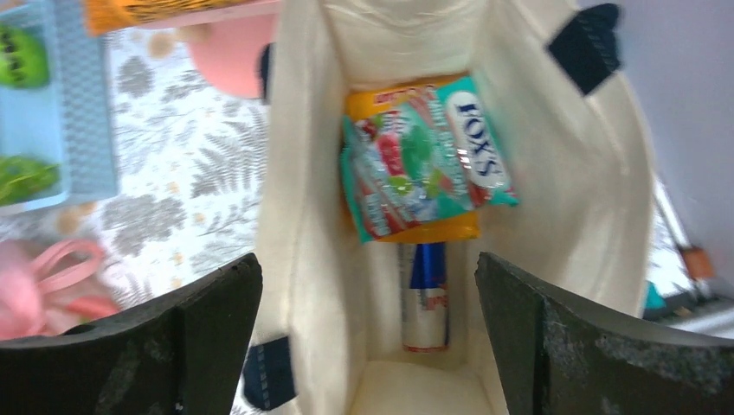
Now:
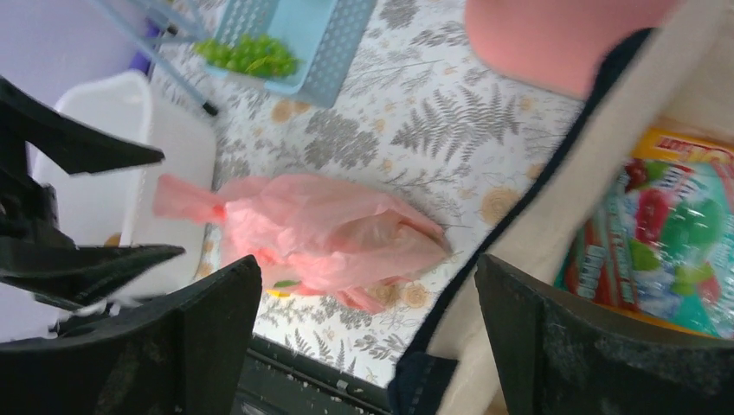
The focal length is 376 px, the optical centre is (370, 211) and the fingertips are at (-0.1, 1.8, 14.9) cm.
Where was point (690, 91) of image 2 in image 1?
[358, 61]
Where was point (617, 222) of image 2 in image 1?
[374, 170]
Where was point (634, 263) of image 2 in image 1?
[397, 192]
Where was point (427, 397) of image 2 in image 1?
[276, 378]
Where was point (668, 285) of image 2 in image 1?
[424, 195]
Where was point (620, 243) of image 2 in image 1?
[382, 183]
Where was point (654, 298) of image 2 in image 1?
[421, 209]
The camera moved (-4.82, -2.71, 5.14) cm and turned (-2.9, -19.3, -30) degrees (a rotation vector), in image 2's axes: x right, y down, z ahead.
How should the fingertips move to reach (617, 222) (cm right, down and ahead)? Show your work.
Match in image 1: (374, 170)
Lens distortion: small
Corrected for the turn = (374, 170) rotated by (2.9, 19.3, 30) degrees = (528, 190)
Shift in x = 528 − 617 = -89 px
Pixels from centre = 528 − 370 = 158 px
Depth = (focal length × move right − pixels from centre × move ahead) ÷ shift = (376 × (-4.82) − 158 × 5.14) ÷ (-89) = (-1812.32 − 812.12) ÷ (-89) = -2624.44 ÷ (-89) = 29.5 cm
Right of the camera ≈ 19.7 cm
Down from the camera ≈ 0.9 cm
From the fingertips = (right, down, depth) − fingertips = (19.7, 0.9, 29.5) − (-0.1, 1.8, 14.9) = (19.8, -0.9, 14.6) cm
Between the fingers? no
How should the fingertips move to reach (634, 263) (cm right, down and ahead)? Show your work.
Match in image 1: (397, 192)
Lens distortion: small
Corrected for the turn = (397, 192) rotated by (2.9, 19.3, 30) degrees = (539, 223)
Shift in x = 539 − 634 = -95 px
Pixels from centre = 539 − 370 = 169 px
Depth = (focal length × move right − pixels from centre × move ahead) ÷ shift = (376 × (-4.82) − 169 × 5.14) ÷ (-95) = (-1812.32 − 868.66) ÷ (-95) = -2680.98 ÷ (-95) = 28.2 cm
Right of the camera ≈ 20.0 cm
Down from the camera ≈ 3.9 cm
From the fingertips = (right, down, depth) − fingertips = (20.0, 3.9, 28.2) − (-0.1, 1.8, 14.9) = (20.1, 2.1, 13.3) cm
Between the fingers? no
